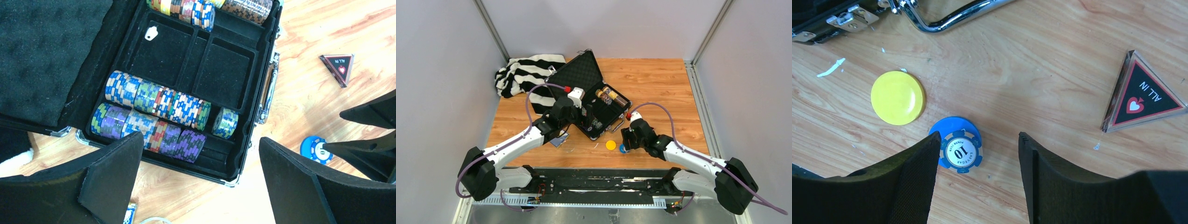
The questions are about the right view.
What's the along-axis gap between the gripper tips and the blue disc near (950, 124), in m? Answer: About 0.027m along the axis.
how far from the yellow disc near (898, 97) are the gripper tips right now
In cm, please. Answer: Roughly 8.8cm.
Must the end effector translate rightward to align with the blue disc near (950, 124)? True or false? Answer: false
